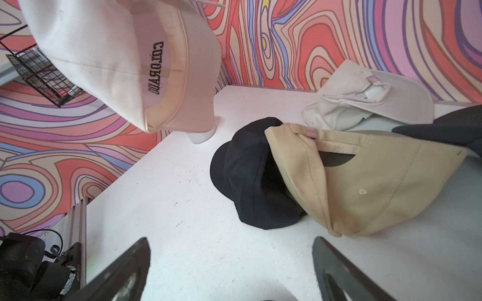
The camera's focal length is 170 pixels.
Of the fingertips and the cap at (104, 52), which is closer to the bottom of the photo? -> The fingertips
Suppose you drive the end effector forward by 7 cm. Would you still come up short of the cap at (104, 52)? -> Yes
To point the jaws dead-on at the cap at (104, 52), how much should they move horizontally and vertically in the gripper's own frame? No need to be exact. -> 12 cm to the left and 9 cm up
